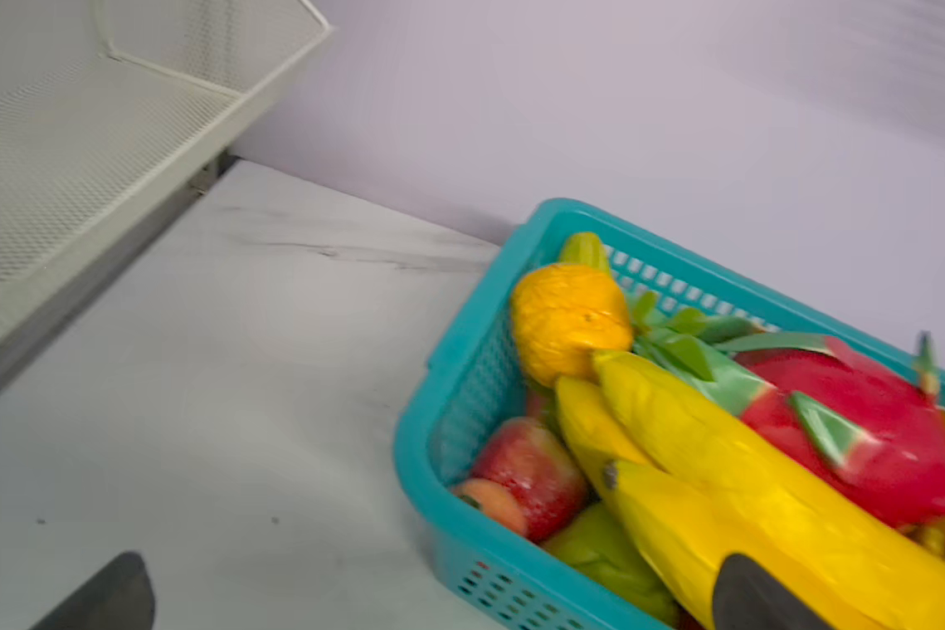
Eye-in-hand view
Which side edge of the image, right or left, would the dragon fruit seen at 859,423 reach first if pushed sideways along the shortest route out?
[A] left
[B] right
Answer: [B]
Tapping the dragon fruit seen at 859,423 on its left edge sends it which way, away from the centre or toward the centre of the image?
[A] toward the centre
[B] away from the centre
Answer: [B]
